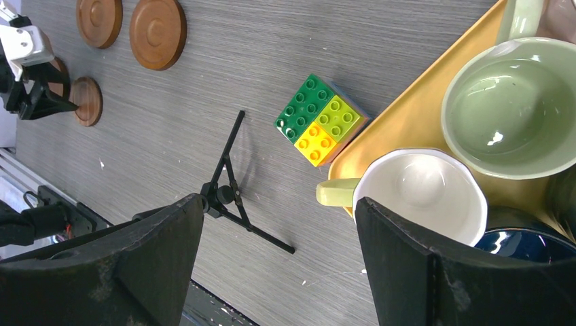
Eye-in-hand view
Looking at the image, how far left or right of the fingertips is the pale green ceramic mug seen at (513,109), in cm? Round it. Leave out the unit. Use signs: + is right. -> 20
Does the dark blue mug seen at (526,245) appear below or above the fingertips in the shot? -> below
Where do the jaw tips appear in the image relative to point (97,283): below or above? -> above
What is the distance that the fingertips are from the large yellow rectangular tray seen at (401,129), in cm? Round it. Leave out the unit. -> 20
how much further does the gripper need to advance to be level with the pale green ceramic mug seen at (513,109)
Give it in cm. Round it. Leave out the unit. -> 12
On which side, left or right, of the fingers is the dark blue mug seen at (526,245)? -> right
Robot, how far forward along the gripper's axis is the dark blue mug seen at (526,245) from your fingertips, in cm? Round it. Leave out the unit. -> 3
